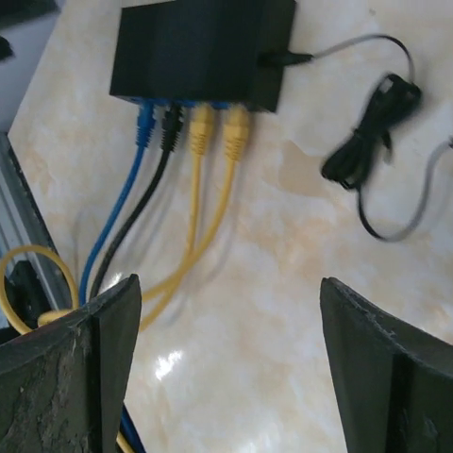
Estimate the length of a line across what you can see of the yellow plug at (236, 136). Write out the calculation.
Actual size ≈ 3.4 cm
Edge pixels: (236, 106), (236, 161)
Apparent size = 161 − 106 = 55 px
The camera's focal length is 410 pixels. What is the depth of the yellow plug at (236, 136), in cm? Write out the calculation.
Distance from the camera = focal length × actual size / apparent size = 410 × 3.4 / 55 = 25.3 cm
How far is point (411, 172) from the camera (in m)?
0.201
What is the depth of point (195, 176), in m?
0.276
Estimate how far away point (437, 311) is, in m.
0.193
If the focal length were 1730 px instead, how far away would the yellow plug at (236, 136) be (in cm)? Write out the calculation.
Distance from the camera = focal length × actual size / apparent size = 1730 × 3.4 / 55 = 106.9 cm
